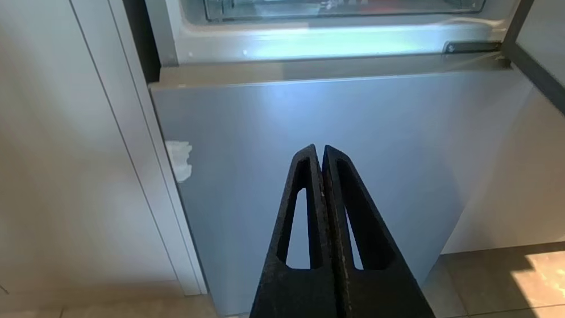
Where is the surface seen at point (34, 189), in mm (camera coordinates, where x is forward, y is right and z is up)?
(748, -504, -63)

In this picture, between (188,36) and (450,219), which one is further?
(450,219)

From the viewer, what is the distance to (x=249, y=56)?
0.584m

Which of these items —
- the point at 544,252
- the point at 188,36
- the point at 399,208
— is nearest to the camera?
the point at 188,36

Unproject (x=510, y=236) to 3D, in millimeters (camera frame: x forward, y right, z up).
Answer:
(1051, 672, -230)

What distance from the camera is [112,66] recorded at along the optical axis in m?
0.591

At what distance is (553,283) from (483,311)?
0.282 m

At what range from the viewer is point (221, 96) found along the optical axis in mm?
552

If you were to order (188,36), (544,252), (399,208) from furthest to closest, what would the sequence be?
(544,252)
(399,208)
(188,36)

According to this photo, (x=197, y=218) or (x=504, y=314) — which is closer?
(x=197, y=218)

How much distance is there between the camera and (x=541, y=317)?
1.070 m

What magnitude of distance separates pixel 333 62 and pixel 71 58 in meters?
0.409

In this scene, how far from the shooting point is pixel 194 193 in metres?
0.686

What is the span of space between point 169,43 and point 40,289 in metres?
0.849

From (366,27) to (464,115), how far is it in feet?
0.752

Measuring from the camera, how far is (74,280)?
987 millimetres

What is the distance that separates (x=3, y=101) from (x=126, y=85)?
20.1cm

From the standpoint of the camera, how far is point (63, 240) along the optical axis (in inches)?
34.19

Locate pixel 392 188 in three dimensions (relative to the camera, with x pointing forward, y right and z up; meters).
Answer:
(0.736, 0.223, -0.059)

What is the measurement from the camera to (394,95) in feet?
1.903

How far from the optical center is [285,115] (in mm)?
586

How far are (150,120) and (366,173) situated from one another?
16.20 inches

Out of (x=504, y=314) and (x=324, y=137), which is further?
(x=504, y=314)
